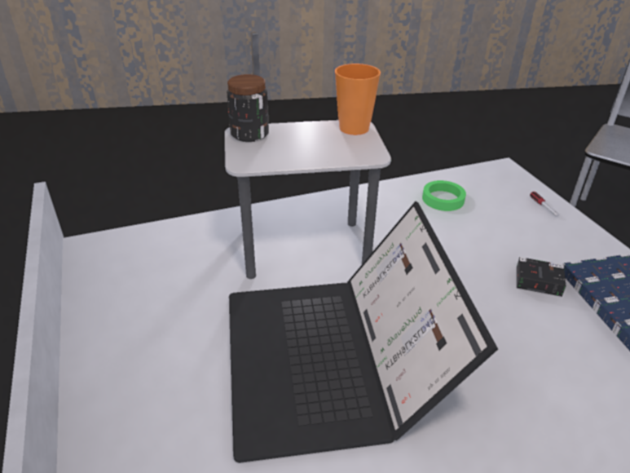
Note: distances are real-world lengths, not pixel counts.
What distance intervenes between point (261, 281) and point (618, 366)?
2.119ft

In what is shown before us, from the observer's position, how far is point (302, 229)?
120.1cm

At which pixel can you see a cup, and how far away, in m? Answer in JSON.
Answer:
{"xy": [356, 96], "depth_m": 0.975}

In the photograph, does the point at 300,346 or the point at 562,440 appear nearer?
the point at 562,440

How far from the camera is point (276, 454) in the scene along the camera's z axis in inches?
29.66

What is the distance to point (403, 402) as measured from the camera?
78.2 centimetres

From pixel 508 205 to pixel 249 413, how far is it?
2.662ft

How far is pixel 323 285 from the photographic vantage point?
103.4 cm

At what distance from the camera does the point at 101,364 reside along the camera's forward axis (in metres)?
0.890

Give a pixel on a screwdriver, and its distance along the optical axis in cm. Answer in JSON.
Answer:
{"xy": [543, 202], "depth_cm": 127.9}

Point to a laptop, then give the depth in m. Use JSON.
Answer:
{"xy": [353, 351], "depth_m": 0.903}

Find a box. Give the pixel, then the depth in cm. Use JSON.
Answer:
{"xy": [540, 276], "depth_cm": 103.6}

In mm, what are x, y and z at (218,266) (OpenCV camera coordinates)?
(-197, 60, 1096)

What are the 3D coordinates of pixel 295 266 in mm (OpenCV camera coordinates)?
(-40, 61, 1099)

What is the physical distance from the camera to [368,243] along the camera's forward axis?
1.054 meters

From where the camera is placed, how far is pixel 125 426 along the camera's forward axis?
0.799 meters

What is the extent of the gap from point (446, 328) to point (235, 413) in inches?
13.18

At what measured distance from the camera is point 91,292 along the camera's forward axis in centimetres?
103.0

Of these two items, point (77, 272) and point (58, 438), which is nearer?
point (58, 438)

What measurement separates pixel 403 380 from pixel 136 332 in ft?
1.549

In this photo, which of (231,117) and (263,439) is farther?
(231,117)
